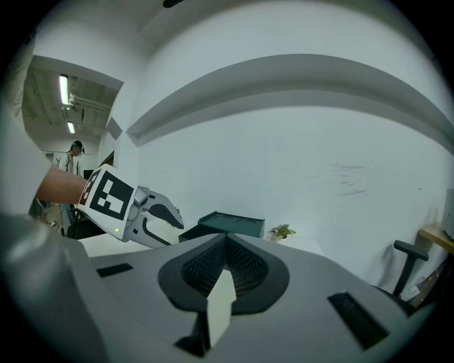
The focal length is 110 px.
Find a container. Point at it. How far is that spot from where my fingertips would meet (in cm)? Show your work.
Where the fingertips would meet: pixel (219, 230), depth ≈ 10.7 cm
Container: pixel (230, 225), depth ≈ 39.4 cm
Ahead = object depth - fingertip depth = 39.4 - 10.7 = 28.7 cm
Right of the fingertips ≈ 2.6 cm
Down from the fingertips ≈ 11.8 cm
Straight-line distance = √(ahead² + right² + down²) = √(28.7² + 2.6² + 11.8²) = 31.1 cm
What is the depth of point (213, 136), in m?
0.535
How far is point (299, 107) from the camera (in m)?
0.356
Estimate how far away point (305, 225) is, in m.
0.360
